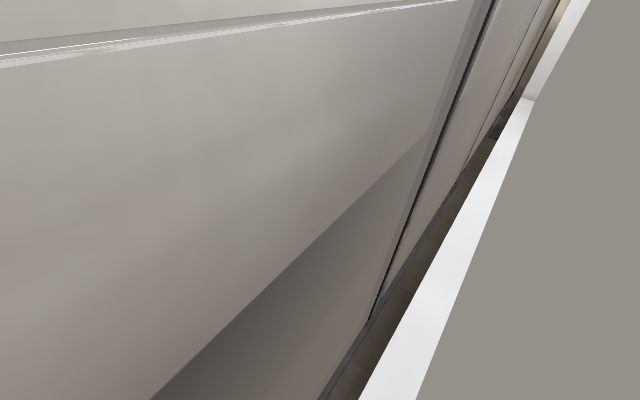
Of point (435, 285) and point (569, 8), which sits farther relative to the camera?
point (569, 8)

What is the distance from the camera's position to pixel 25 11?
0.848 ft

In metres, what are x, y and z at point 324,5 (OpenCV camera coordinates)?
(0.008, -0.337, 0.569)

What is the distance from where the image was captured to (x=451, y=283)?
0.958 meters

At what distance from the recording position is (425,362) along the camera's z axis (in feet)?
2.499

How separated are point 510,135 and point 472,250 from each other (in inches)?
43.96

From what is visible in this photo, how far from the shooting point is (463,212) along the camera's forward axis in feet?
4.058

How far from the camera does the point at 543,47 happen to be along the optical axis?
3.420 meters

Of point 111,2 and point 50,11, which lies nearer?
point 50,11

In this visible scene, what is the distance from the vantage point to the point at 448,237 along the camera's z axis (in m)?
1.115

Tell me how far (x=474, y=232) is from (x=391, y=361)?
607mm

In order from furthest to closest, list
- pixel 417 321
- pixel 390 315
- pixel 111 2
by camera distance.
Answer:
pixel 390 315, pixel 417 321, pixel 111 2

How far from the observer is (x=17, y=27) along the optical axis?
10.18 inches

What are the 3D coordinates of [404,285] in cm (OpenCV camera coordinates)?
(55.0, 55.7, 213.6)

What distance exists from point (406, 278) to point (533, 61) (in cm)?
295.9

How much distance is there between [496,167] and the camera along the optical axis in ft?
5.079

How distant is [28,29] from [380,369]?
0.792 m

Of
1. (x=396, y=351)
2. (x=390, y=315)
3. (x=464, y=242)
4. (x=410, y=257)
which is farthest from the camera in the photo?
(x=390, y=315)

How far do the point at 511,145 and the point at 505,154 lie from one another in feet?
0.466

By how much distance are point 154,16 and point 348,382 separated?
1710 millimetres

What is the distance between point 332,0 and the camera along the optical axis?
58.2 centimetres

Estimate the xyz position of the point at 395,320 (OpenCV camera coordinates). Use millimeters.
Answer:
(443, 707, 1925)

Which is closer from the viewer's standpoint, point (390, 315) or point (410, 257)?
point (410, 257)
